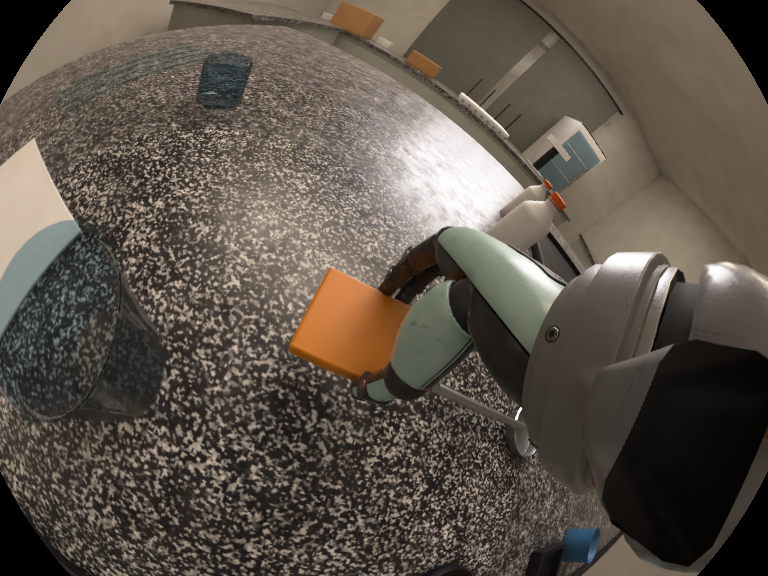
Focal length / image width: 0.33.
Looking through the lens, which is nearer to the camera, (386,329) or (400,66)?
(386,329)

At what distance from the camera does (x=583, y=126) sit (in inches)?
86.22

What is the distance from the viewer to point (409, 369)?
9.9cm

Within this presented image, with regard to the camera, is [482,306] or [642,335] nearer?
[642,335]

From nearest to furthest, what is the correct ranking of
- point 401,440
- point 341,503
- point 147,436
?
point 147,436, point 341,503, point 401,440

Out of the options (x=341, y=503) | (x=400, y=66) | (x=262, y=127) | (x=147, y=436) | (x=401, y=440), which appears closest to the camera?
(x=147, y=436)

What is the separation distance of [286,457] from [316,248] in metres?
0.237

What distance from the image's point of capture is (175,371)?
0.535 feet

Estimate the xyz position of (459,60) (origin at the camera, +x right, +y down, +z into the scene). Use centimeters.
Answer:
(115.6, -348.4, 271.2)

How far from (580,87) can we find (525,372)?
193.22 inches

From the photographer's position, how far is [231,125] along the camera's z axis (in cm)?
32.2

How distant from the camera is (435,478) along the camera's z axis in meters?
0.243

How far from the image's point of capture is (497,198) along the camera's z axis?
2.782 ft

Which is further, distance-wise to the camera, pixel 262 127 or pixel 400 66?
pixel 400 66

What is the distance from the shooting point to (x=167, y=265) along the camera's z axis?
0.638 ft

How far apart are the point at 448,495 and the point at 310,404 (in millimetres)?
210

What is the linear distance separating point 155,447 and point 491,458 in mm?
408

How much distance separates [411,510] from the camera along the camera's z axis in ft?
0.683

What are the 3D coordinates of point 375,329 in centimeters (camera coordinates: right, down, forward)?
(-0.6, 3.0, 18.5)

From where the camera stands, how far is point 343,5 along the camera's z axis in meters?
1.555

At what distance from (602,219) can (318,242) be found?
5.945m

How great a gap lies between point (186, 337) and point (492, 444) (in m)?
0.412

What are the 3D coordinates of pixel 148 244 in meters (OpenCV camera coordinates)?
(-0.249, -0.046, 0.187)
